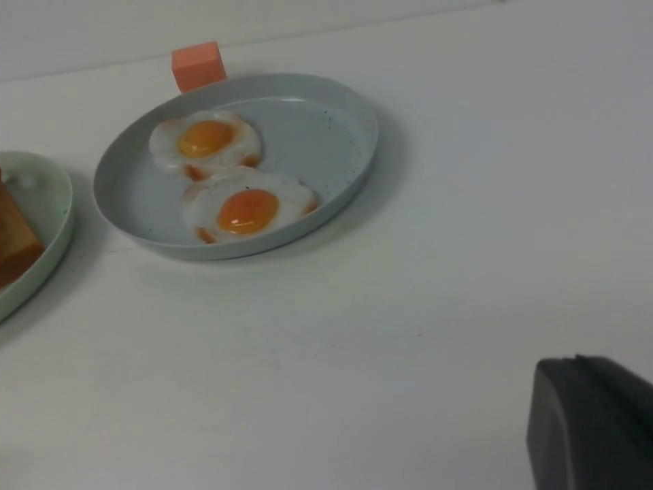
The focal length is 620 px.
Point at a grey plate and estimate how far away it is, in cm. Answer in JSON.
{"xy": [312, 118], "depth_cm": 43.6}
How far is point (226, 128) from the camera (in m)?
0.433
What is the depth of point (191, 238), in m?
0.362
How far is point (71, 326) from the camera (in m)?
0.335
